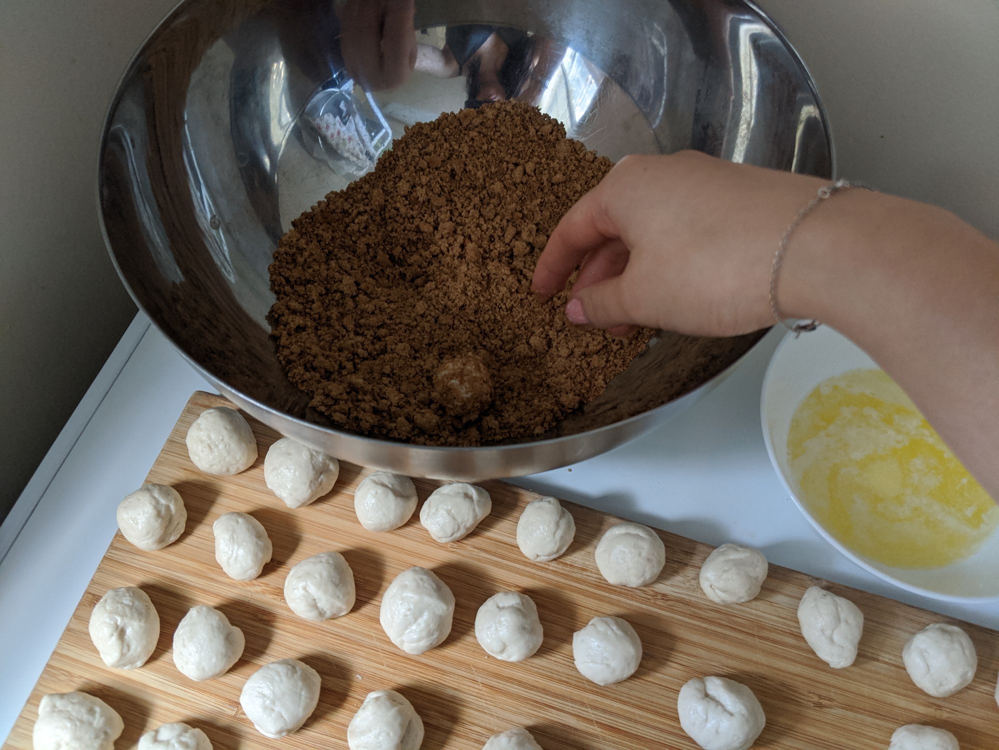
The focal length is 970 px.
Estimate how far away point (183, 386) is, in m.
0.571
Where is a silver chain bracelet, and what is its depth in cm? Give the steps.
Location: (782, 252)
Endpoints: (778, 322), (822, 186)
Size in the image = sqrt((822 - 778)^2 + (322 - 186)^2) = 143 px
True size ≈ 5.6 cm
Distance from the camera = focal length * true size / size in the image = 970 * 5.6 / 143 = 38.0 cm
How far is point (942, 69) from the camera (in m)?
0.584
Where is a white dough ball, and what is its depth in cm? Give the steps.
Location: (416, 610)
Endpoints: (414, 653), (419, 568)
Size in the image = sqrt((419 - 414)^2 + (653 - 568)^2) = 85 px
True size ≈ 4.2 cm
Distance from the camera = focal length * true size / size in the image = 970 * 4.2 / 85 = 47.9 cm
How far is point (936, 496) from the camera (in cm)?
53.2
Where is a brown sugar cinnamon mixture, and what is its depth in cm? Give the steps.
Location: (443, 288)
Endpoints: (356, 432), (545, 117)
Size in the image = sqrt((545 - 356)^2 + (432 - 117)^2) = 367 px
True size ≈ 19.0 cm
Distance from the camera = focal length * true size / size in the image = 970 * 19.0 / 367 = 50.2 cm
